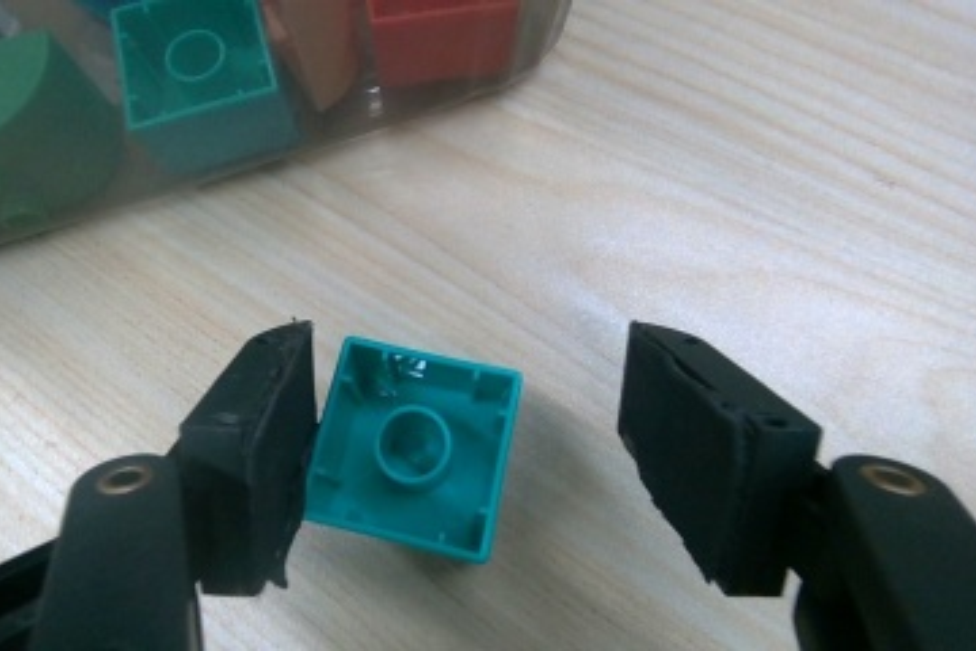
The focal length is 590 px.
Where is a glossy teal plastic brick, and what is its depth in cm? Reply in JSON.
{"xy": [413, 440], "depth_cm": 9.3}
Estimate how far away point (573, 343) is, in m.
0.13
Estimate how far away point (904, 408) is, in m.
0.12
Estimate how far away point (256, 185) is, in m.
0.14
